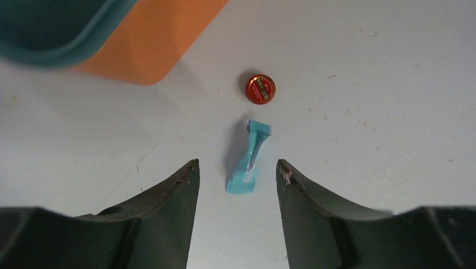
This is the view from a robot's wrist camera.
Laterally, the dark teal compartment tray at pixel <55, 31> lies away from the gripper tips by 7.5 cm to the left.
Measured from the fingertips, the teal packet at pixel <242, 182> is 7.3 cm away.
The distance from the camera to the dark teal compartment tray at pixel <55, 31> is 9.9 cm.
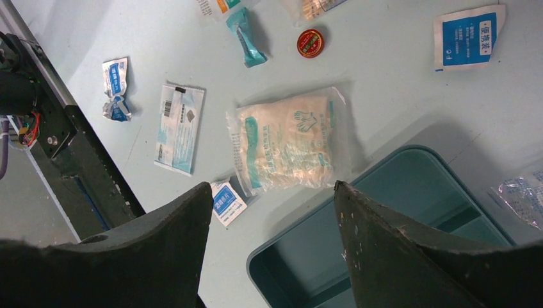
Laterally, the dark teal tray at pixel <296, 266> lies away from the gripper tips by 2.5 cm to the right.
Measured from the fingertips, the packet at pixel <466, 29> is 20.8 cm away.
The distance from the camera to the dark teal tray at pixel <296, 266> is 29.6 cm.
